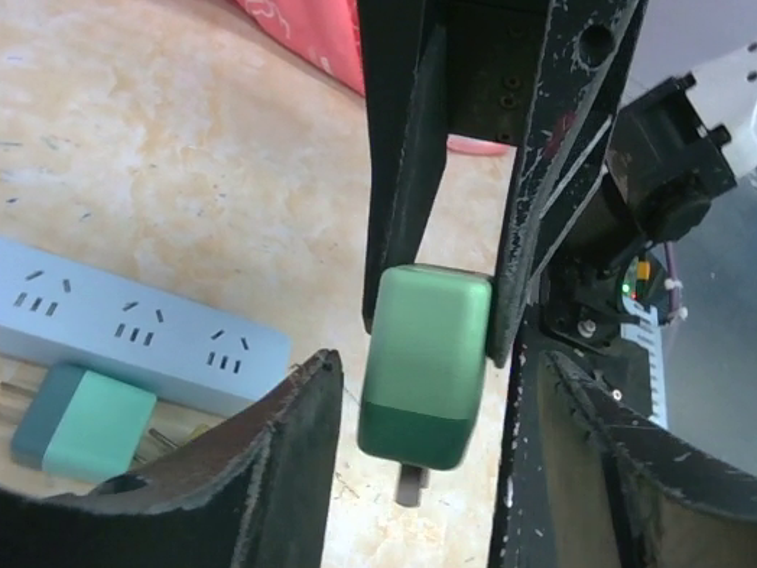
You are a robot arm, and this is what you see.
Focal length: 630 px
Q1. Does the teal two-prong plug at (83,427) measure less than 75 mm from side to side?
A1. Yes.

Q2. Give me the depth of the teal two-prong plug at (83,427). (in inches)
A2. 10.3 in.

